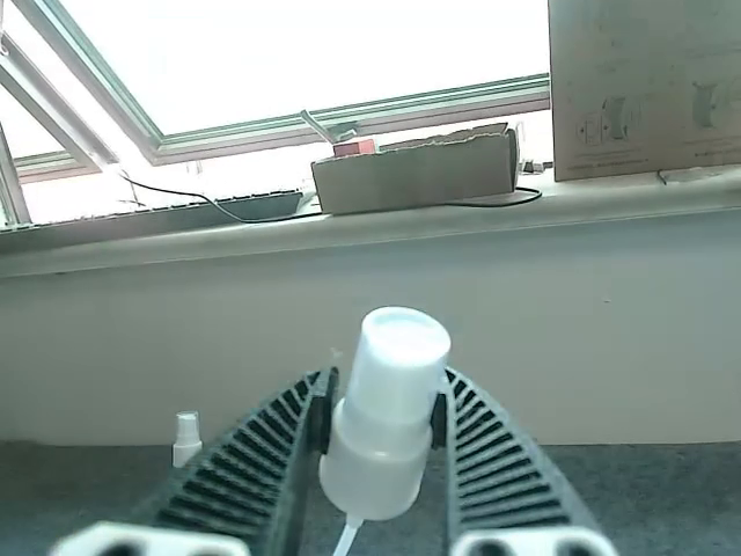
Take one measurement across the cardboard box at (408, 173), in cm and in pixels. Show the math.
Physical size ≈ 18.4 cm
Edge pixels: (316, 189), (517, 155)
Apparent size = sqrt((517 - 316)^2 + (189 - 155)^2) = 204 px
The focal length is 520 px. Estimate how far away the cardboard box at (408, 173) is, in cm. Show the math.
Depth = focal length * physical size / apparent size = 520 * 18.4 / 204 = 46.9 cm
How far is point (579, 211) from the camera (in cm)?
42.8
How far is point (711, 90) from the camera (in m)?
0.436
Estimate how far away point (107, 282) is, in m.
0.598
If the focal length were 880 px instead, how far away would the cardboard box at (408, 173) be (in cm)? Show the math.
Depth = focal length * physical size / apparent size = 880 * 18.4 / 204 = 79.4 cm
